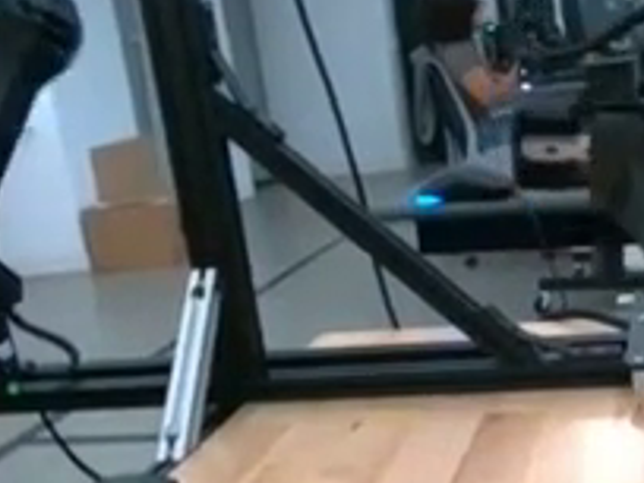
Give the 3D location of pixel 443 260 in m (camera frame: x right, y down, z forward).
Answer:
(0.146, 0.023, 1.209)

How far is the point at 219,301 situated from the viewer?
75.2cm

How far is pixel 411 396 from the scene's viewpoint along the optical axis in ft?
2.39

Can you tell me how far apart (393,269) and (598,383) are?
168 millimetres

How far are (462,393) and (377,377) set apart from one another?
0.207 ft

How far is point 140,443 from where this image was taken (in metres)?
0.73

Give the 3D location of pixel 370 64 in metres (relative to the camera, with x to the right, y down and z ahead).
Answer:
(0.236, -0.766, 4.643)

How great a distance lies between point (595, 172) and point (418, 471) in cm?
20.9

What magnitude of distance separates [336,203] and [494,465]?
23.6 centimetres

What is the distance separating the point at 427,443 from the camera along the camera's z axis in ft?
2.09

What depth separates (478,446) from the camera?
0.62 meters

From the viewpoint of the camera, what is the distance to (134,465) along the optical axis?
726 mm

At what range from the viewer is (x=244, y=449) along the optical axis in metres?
0.67

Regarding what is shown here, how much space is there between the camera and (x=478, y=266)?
1193mm

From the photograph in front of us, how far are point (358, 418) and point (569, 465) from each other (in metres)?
0.17

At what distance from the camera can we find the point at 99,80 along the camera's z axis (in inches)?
194.16

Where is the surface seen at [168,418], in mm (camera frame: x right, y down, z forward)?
(-98, 118, 691)
